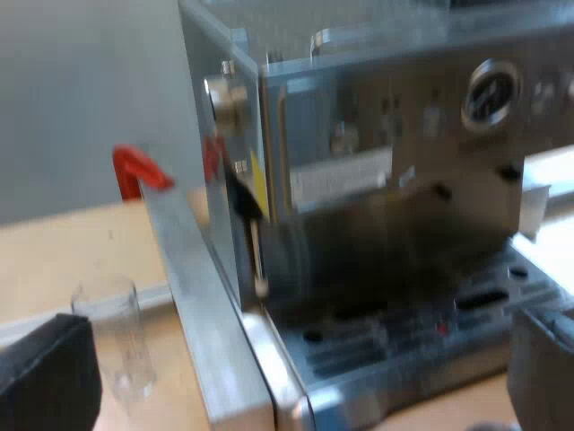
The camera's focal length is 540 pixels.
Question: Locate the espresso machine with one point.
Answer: 385,171

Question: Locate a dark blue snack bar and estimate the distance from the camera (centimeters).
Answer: Not in frame

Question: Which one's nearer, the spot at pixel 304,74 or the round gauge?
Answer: The spot at pixel 304,74

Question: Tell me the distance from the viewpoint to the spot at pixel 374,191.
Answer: 35.7 centimetres

